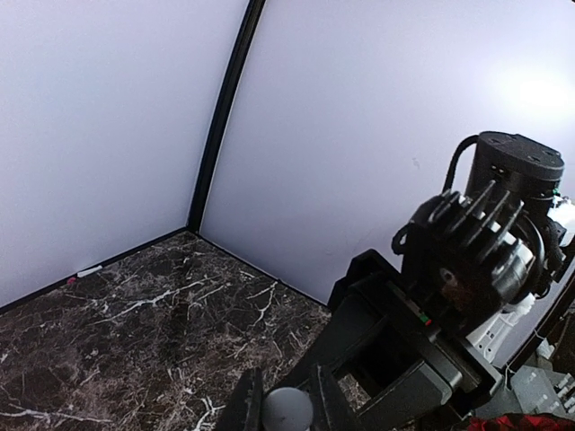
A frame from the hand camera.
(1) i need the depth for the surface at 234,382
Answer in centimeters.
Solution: 45.4 cm
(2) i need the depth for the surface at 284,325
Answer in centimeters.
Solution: 62.3 cm
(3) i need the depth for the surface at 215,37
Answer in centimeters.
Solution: 64.7 cm
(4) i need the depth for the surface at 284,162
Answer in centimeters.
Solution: 76.8 cm
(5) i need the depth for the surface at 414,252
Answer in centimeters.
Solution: 8.9 cm
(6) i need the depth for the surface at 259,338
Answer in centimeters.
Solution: 56.8 cm
